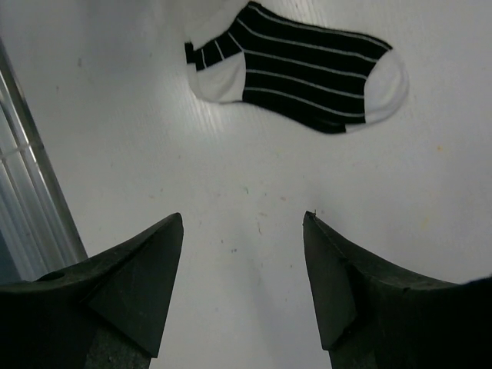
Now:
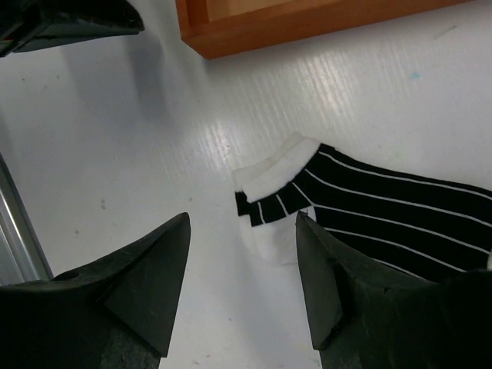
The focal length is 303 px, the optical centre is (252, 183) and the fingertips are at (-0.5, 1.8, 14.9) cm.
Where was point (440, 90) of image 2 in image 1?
out of view
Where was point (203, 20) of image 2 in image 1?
out of view
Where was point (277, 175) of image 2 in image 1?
[215, 25]
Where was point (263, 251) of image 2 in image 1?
[204, 91]
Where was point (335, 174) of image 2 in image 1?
[260, 24]
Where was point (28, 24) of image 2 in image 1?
out of view
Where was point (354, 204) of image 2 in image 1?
[273, 49]
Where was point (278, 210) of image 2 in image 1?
[216, 54]
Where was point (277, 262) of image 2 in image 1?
[216, 99]
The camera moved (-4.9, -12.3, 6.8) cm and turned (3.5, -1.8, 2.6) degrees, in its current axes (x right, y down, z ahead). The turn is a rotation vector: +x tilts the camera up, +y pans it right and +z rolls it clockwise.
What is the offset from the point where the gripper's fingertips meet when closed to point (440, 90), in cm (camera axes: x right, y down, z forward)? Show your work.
Match in image 1: out of view, so can't triangulate
Estimated depth ≈ 20.4 cm
Right of the camera ≈ 12.9 cm
Down from the camera ≈ -6.3 cm
Offset = (right, down, depth) - fingertips = (12.9, -6.3, 20.4) - (-0.5, 1.8, 14.9) = (13.4, -8.1, 5.5) cm
Would the fingertips close on that exact spot? no
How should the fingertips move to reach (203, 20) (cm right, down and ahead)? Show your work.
Match in image 1: out of view, so can't triangulate
Estimated depth ≈ 21.3 cm
Right of the camera ≈ -3.5 cm
Down from the camera ≈ -11.6 cm
Offset = (right, down, depth) - fingertips = (-3.5, -11.6, 21.3) - (-0.5, 1.8, 14.9) = (-3.0, -13.4, 6.4) cm
Would the fingertips close on that exact spot? no
